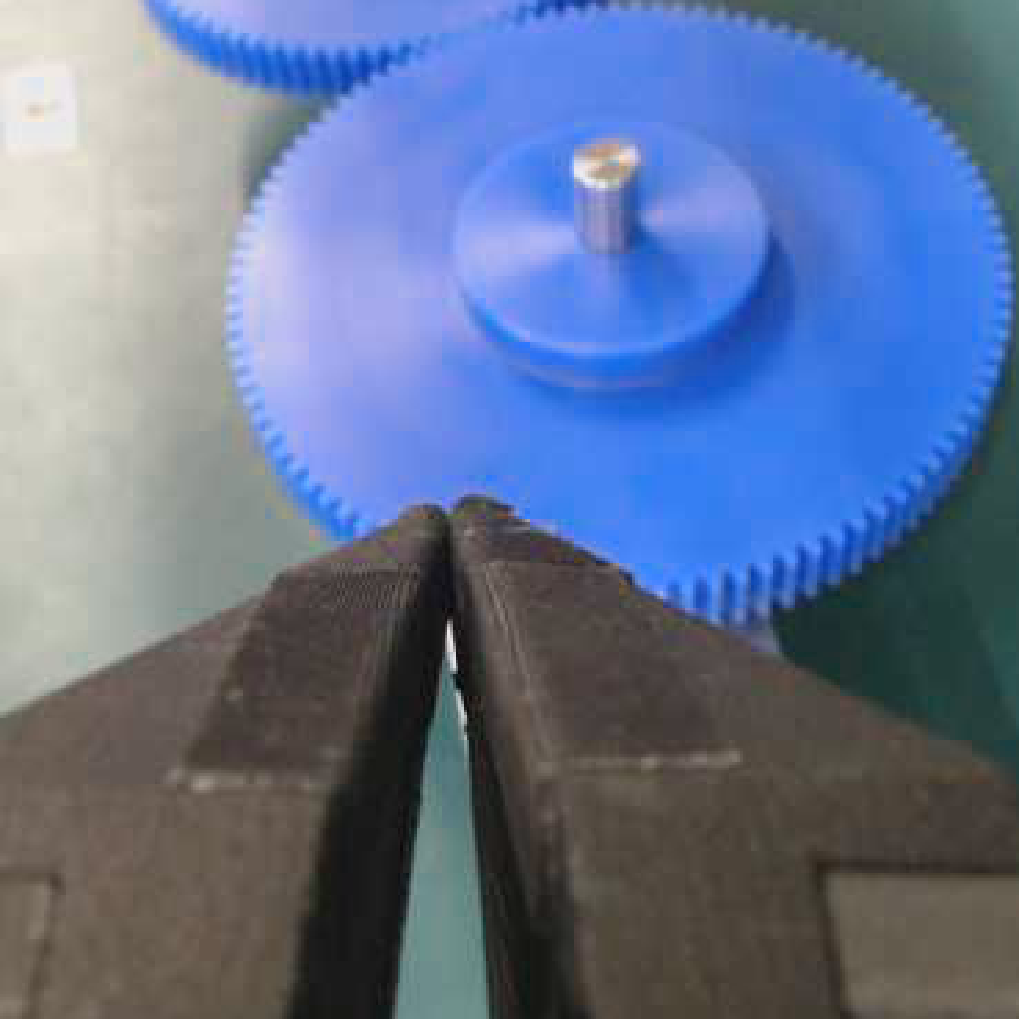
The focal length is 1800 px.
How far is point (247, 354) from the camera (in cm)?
34.7
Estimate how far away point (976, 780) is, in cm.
8.2
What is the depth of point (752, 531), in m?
0.316
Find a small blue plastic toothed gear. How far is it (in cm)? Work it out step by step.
Location: (735, 385)
Opposite edges: (250, 212), (997, 378)
Apparent span = √((997 - 250)² + (378 - 212)²) = 765 px
Real span ≈ 15.0 cm
Distance = focal length × real span / apparent span = 1800 × 15.0 / 765 = 35.3 cm
